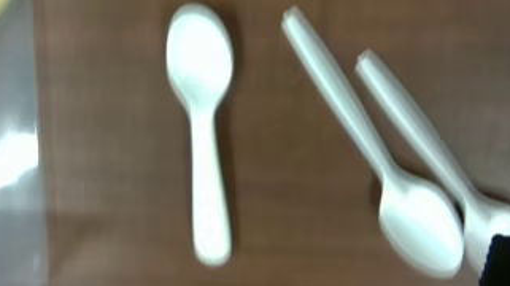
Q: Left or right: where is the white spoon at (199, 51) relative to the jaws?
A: left
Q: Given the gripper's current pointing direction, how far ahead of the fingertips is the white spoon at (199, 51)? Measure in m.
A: 0.163
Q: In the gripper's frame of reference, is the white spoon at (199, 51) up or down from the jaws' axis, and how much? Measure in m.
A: down by 0.027
